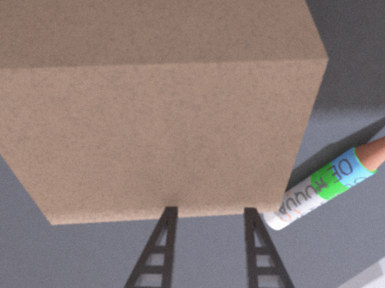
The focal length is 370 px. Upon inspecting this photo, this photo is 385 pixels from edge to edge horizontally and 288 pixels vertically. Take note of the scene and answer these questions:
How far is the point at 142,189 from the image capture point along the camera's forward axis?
0.12 metres

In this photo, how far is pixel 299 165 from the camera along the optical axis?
19.8 centimetres

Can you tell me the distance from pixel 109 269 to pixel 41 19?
0.25 metres

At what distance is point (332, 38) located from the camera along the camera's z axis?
0.13m

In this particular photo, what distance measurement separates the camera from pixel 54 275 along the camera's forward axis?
0.31 m

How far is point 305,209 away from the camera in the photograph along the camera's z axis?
0.20 metres

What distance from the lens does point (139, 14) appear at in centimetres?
9.4

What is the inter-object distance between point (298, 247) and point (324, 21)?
8.10 inches

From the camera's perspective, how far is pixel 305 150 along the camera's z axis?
18.7 cm

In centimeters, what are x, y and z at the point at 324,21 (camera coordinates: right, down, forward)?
(4.6, -4.3, 12.7)

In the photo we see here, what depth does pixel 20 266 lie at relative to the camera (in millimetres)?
290

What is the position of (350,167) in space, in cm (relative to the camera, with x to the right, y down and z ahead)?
(7.7, 1.2, 17.9)

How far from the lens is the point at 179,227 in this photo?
250 mm

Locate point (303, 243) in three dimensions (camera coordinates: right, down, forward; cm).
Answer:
(8.5, 7.7, 28.3)
